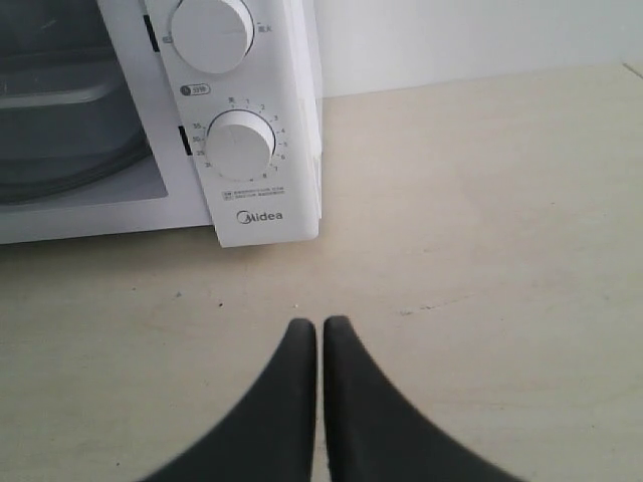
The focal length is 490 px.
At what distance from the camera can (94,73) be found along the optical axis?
0.473m

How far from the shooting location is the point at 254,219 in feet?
1.260

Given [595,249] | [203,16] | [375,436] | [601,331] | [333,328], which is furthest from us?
[595,249]

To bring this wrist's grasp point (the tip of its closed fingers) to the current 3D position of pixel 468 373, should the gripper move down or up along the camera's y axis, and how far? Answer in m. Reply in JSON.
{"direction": "down", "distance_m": 0.062}

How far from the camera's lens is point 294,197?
37.2 centimetres

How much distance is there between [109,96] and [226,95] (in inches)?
7.56

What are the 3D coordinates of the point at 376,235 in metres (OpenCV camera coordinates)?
(0.048, 0.013, 0.426)

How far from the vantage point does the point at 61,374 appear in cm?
34.4

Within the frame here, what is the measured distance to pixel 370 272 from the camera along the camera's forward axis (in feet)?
1.275

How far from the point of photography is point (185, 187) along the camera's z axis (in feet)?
1.323

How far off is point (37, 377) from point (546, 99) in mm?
585

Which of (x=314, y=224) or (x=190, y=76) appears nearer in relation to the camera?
(x=190, y=76)

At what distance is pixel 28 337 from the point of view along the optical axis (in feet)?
1.234

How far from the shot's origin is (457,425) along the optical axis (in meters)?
0.280

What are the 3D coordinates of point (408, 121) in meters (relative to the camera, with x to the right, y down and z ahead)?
(0.106, -0.119, 0.595)

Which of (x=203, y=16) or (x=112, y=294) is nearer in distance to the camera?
(x=203, y=16)

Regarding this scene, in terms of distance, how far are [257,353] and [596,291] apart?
0.779ft

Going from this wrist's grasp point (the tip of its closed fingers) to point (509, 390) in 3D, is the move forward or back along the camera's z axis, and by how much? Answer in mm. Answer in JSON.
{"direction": "forward", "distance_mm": 173}

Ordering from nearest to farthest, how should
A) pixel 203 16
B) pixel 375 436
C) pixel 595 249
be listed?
pixel 375 436, pixel 203 16, pixel 595 249

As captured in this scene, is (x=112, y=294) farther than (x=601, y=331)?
Yes

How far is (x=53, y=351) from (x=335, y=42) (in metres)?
0.476

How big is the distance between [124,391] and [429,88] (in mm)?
522

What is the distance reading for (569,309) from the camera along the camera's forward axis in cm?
33.6

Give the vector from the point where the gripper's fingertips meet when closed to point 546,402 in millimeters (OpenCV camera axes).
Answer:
(129, 72, 165)

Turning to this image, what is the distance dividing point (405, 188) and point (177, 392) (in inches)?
10.81

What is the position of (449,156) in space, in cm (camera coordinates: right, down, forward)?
(13.5, -6.7, 51.7)

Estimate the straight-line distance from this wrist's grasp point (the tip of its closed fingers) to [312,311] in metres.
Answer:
0.245
